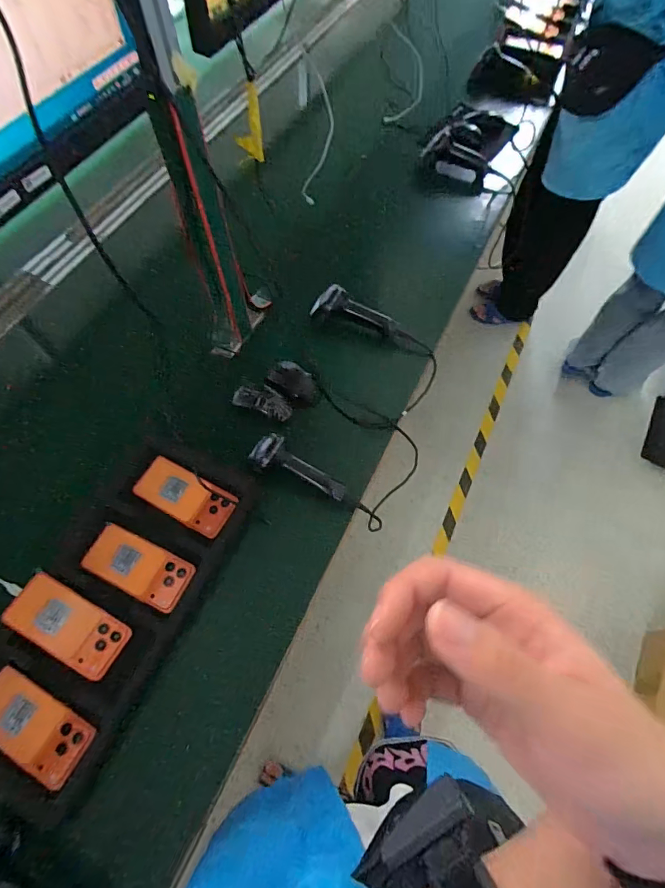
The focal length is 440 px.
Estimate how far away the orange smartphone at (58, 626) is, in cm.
63.3
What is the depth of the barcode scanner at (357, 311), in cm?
86.4
